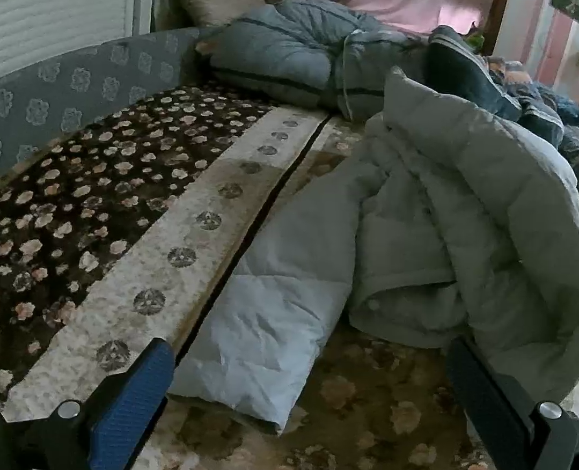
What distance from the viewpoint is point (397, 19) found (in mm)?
1633

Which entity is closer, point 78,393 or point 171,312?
point 78,393

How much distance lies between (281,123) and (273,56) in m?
0.40

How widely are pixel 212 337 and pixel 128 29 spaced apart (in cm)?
148.0

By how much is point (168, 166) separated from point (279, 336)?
543 mm

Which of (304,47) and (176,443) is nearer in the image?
(176,443)

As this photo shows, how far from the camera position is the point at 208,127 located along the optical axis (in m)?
0.90

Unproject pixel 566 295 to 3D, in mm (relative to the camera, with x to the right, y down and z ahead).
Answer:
(318, 65, 278)

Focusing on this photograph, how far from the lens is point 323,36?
1.18 metres

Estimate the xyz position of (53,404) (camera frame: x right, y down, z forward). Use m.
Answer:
(-0.275, 0.188, 0.271)

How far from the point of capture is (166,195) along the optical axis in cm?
62.9

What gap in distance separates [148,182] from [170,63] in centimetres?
68.7

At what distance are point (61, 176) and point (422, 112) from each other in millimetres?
773

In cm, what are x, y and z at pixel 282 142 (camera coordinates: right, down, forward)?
(-2.0, -24.7, 87.0)

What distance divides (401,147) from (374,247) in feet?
0.86

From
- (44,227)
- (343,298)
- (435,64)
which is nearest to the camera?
(343,298)

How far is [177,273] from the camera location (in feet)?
1.57

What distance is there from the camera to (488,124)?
15.38 inches

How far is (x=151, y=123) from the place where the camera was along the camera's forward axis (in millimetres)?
887

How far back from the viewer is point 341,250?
1.375 feet

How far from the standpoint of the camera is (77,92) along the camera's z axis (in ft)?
2.45

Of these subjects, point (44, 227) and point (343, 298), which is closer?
point (343, 298)

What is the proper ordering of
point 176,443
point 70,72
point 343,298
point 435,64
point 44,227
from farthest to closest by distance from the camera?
point 435,64, point 70,72, point 44,227, point 343,298, point 176,443
